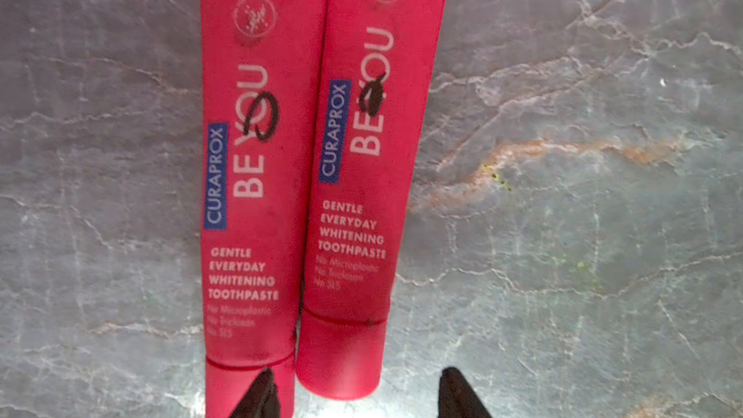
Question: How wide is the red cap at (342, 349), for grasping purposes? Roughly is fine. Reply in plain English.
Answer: In reality, the red cap at (342, 349) is 3 cm wide.

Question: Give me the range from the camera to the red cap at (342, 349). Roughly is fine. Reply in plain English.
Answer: From where the picture was taken, the red cap at (342, 349) is about 11 cm away.

